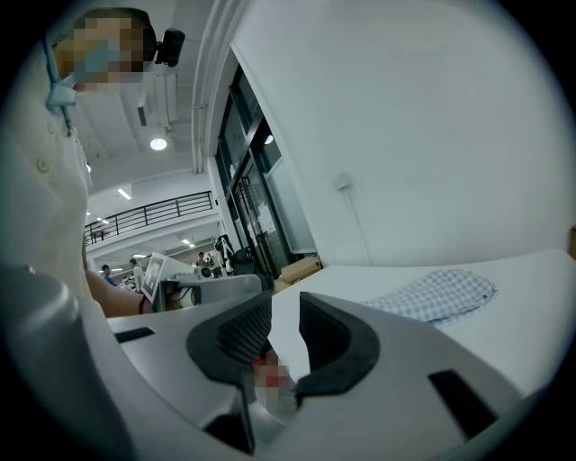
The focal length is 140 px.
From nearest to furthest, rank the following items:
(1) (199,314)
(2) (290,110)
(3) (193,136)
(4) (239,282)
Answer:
1. (1) (199,314)
2. (4) (239,282)
3. (2) (290,110)
4. (3) (193,136)

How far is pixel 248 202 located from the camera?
267.3cm

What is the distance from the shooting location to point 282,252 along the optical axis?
2.142 metres

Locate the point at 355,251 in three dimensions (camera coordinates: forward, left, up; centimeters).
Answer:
(78.0, -43.2, -15.0)

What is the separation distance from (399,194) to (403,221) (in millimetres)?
131

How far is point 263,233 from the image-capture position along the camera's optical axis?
261.8cm

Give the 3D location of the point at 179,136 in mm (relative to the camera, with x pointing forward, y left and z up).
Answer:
(3154, 3309, 2858)

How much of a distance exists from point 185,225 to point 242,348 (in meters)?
5.238

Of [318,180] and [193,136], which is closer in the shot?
[318,180]

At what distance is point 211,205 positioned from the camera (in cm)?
454.1

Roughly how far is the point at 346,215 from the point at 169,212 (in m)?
5.306

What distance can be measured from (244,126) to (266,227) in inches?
71.88

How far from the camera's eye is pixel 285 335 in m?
0.390

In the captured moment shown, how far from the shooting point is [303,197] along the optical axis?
1002 millimetres

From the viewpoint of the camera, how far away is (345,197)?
0.751 m

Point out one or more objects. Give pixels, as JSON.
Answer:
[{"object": "pants", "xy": [436, 293]}]

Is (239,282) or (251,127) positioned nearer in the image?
(239,282)

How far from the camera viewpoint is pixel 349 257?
0.824m
